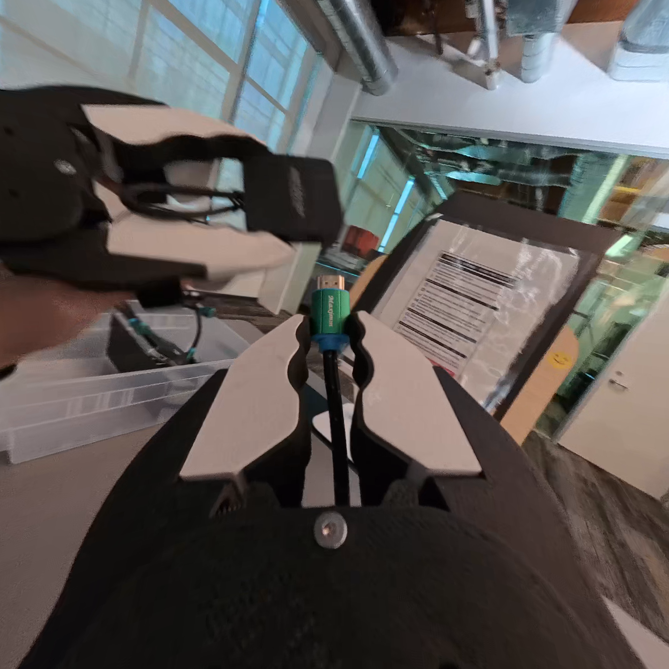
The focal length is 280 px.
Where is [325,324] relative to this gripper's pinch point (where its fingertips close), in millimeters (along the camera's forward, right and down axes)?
(-11, -3, 3)

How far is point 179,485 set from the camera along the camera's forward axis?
0.06 m

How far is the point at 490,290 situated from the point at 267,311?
3.38 m

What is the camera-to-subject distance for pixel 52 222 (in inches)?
4.51

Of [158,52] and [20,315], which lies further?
[158,52]

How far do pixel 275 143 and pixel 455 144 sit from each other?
2.10m

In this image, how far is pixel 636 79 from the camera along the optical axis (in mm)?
1865

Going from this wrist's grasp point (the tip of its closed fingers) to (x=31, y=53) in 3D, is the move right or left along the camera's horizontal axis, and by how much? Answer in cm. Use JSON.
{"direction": "left", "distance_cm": 182.4}

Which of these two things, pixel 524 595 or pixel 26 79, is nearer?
pixel 524 595

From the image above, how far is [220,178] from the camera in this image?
3.25 meters

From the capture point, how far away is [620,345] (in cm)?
293.3

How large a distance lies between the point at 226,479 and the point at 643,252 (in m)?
4.71

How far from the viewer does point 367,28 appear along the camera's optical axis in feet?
7.70

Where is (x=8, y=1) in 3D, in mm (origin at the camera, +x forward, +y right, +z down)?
(1559, -1812, -1849)

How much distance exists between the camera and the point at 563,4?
163.9 cm

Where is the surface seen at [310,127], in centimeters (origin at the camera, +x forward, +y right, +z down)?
(321.0, -26.9, -236.9)

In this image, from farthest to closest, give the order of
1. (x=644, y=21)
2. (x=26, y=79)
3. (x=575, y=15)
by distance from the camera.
(x=575, y=15)
(x=26, y=79)
(x=644, y=21)

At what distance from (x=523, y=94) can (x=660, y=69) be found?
0.77 m

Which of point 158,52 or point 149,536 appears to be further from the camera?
point 158,52

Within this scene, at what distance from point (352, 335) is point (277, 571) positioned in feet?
0.30

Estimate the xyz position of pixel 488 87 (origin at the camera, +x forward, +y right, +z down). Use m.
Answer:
(2.351, 1.288, -2.065)

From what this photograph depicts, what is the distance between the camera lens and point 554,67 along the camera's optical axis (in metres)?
2.13

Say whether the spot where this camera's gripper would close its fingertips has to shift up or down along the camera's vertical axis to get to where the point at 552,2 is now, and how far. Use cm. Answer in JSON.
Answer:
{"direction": "up", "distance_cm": 189.9}

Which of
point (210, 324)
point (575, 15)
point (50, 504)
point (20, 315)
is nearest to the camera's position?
point (20, 315)

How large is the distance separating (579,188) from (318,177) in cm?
468.5

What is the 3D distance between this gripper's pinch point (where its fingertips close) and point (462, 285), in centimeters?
36.2

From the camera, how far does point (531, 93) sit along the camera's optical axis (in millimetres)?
2215
